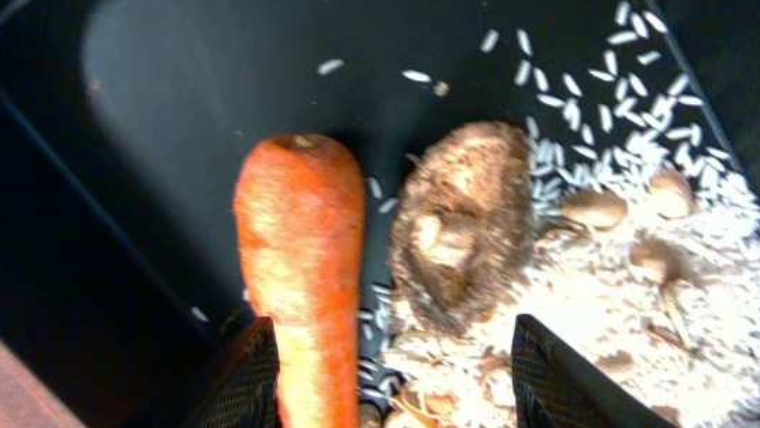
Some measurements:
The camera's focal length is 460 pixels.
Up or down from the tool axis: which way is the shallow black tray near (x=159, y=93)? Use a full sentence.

To aim directly at the shallow black tray near (x=159, y=93), the end effector must shift, in its own frame, up.

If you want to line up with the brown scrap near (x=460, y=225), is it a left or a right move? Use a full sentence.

To center on the brown scrap near (x=460, y=225), the arm must translate right.

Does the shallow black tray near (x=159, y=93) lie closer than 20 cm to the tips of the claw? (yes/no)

Yes.

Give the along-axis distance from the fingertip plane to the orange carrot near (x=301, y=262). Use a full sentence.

The forward distance from the fingertips along the tool axis to the orange carrot near (x=301, y=262) is 1.7 cm.

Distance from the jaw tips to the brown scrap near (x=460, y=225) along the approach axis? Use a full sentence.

Only counting the approach direction, the brown scrap near (x=460, y=225) is forward of the fingertip plane by 2.4 cm.

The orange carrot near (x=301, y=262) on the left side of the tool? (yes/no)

Yes.

